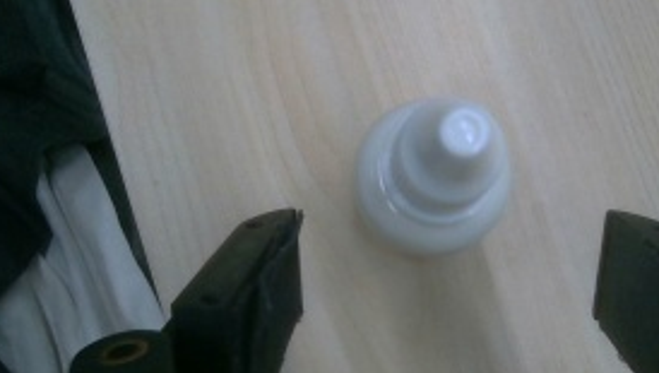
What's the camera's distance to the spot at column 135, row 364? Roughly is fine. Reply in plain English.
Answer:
Maybe 66 mm.
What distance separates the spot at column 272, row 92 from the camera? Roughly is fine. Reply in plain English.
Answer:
Estimated at 149 mm.
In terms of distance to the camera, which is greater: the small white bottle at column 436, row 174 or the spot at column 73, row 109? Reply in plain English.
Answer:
The spot at column 73, row 109 is further away.
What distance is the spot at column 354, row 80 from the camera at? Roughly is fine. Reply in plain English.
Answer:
The camera is 147 mm from the spot at column 354, row 80.
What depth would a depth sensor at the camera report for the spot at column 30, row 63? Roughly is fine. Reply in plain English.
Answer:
235 mm, roughly.
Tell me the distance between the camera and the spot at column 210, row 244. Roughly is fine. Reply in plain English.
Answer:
It's about 147 mm away.
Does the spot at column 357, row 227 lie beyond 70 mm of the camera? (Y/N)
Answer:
Y
